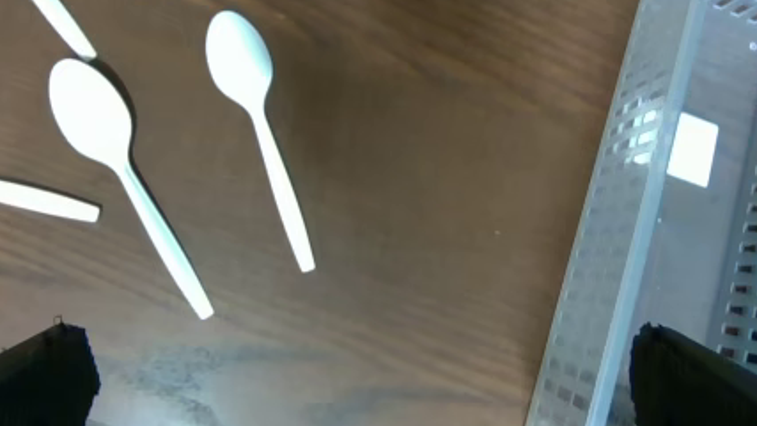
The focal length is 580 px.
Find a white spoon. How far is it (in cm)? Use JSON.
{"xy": [89, 107], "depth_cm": 33.7}
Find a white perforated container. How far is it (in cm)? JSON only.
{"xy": [731, 254], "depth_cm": 37.5}
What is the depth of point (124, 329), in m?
0.326
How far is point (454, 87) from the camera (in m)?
0.374
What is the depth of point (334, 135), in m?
0.359
